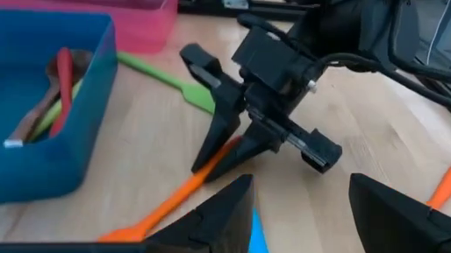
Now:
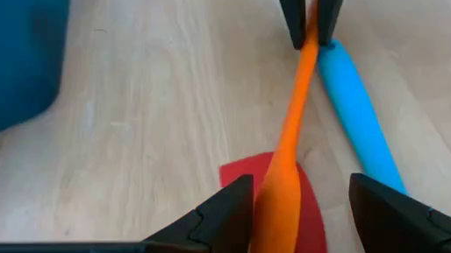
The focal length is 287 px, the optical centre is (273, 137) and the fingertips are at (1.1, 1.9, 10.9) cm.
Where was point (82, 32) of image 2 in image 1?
[110, 138]
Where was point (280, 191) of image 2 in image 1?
out of view
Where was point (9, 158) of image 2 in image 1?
[31, 221]
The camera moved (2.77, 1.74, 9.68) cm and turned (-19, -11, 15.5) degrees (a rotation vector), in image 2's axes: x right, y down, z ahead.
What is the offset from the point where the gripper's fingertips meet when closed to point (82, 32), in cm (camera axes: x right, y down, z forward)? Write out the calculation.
Match in image 1: (110, 138)
Lens distortion: small
With the camera's turn undone = (110, 138) rotated by (19, 11, -15.5) degrees = (166, 80)
Parallax in x = 166 - 82 = 84 px
Pixels from centre = 166 - 273 = -107 px
Depth = (focal length * move right - pixels from centre * move ahead) / parallax = (287 * 2.77 - (-107) * 9.68) / 84 = (794.99 - (-1035.76)) / 84 = 1830.75 / 84 = 21.8 cm
Right of the camera ≈ -14.6 cm
Down from the camera ≈ -8.1 cm
Offset = (right, down, depth) - fingertips = (-14.6, -8.1, 21.8) - (1.1, 1.9, 10.9) = (-15.7, -10.0, 10.9) cm
Is that point where the fingertips would close? no
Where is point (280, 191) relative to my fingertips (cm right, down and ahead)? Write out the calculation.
Match in image 1: out of view, so can't triangulate
Estimated depth ≈ 10.4 cm
Right of the camera = (x - centre x) * depth / focal length = (280 - 273) * 10.4 / 287 = 0.3 cm
Down from the camera = (y - centre y) * depth / focal length = (191 - 137) * 10.4 / 287 = 2.0 cm
Offset = (right, down, depth) - fingertips = (0.3, 2.0, 10.4) - (1.1, 1.9, 10.9) = (-0.8, 0.1, -0.5) cm
Is that point where the fingertips would close? yes
